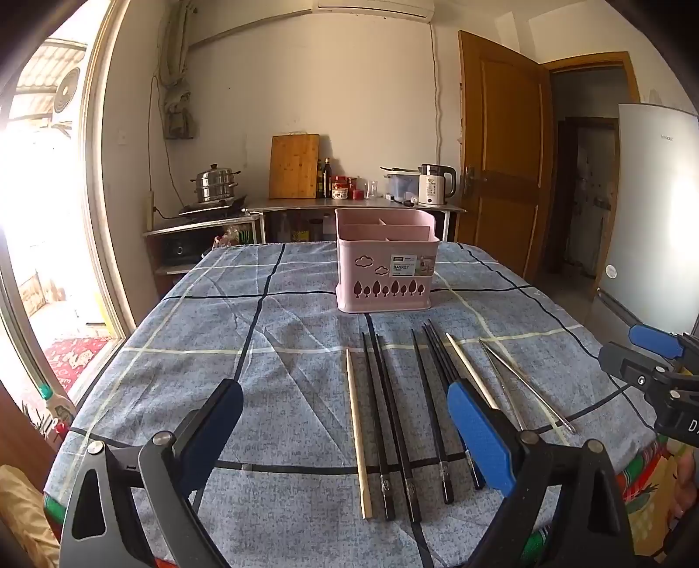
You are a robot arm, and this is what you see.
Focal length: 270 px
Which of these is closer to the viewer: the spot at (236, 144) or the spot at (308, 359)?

spot at (308, 359)

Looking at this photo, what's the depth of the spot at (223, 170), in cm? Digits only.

129.4

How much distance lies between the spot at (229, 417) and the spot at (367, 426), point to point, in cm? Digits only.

16.4

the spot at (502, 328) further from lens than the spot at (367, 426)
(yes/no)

Yes.

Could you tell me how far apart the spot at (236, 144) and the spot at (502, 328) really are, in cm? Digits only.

185.5

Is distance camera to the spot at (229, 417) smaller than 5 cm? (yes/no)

No.

